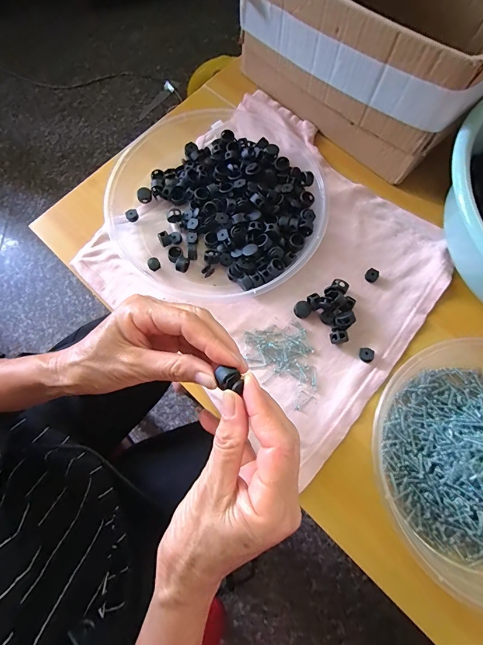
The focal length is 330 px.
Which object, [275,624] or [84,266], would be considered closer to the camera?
[84,266]

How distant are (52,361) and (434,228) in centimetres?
40.8

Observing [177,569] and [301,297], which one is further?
[301,297]

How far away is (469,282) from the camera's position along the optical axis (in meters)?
0.366

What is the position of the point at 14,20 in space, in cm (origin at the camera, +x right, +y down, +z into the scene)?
(-85.2, -113.2, 109.8)

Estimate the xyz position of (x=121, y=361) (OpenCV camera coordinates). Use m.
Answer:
(-0.085, 0.026, 0.231)

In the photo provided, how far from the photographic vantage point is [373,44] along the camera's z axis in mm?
279

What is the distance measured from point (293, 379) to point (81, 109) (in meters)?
1.154

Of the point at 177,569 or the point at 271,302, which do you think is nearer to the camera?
the point at 177,569

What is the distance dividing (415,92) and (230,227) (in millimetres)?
208

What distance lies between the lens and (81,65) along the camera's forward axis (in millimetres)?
1083

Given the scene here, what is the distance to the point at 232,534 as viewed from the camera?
200 millimetres

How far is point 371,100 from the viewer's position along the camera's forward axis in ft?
1.063

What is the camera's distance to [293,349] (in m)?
0.345

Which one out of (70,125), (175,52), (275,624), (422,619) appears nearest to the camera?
(422,619)

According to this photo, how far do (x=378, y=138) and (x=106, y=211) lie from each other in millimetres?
309

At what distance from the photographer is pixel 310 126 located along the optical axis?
406mm

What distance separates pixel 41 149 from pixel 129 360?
111.1 cm

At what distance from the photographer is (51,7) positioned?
3.657 ft

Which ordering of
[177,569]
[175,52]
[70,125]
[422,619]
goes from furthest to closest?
[175,52] → [70,125] → [422,619] → [177,569]

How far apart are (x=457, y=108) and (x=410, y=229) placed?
0.397 ft

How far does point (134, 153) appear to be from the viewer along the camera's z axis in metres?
0.357

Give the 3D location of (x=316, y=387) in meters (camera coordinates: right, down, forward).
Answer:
(0.072, 0.062, 0.341)
